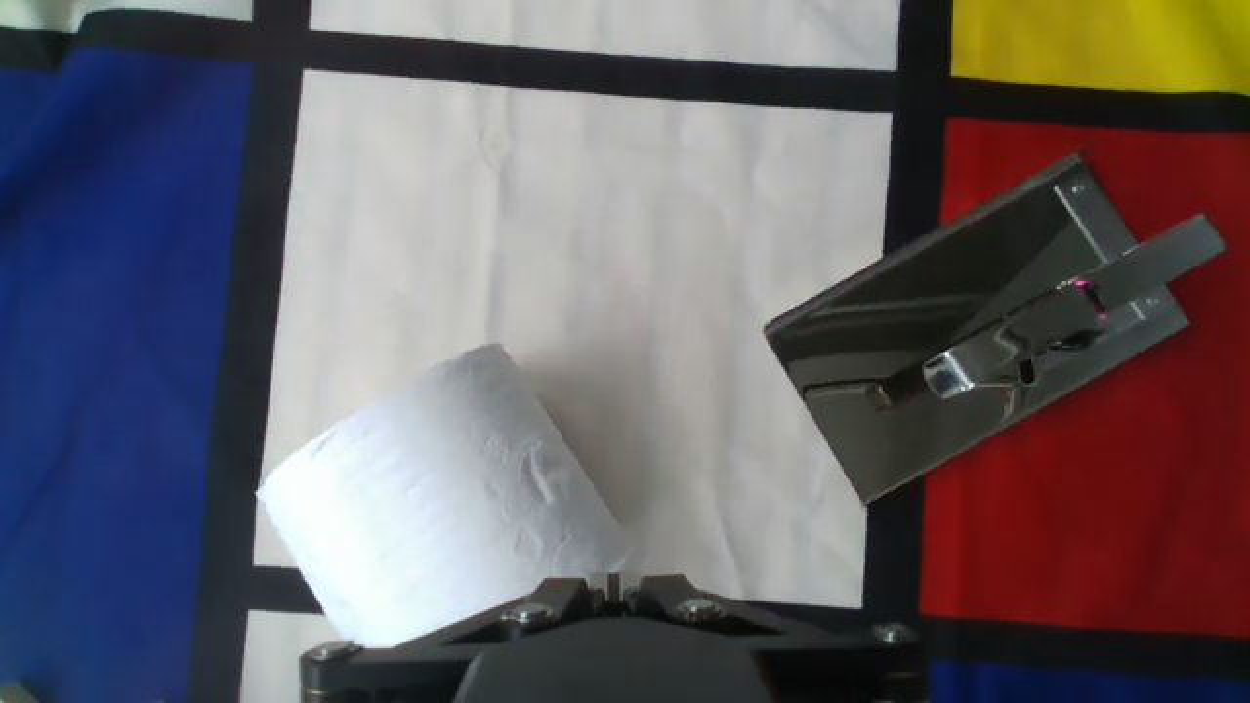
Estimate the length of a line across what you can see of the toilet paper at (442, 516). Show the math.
Physical span ≈ 11.1 cm
Endpoints: (314, 591), (564, 445)
Span in pixels = √((564 − 314)² + (591 − 445)²) = 290 px
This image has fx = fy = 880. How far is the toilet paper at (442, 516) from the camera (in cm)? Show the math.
Depth = focal length × physical span / span in pixels = 880 × 11.1 / 290 = 33.7 cm
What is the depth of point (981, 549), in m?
0.427
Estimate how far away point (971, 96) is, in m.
0.442
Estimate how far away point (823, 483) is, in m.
0.429
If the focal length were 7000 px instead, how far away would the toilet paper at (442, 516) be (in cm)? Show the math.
Depth = focal length × physical span / span in pixels = 7000 × 11.1 / 290 = 267.9 cm
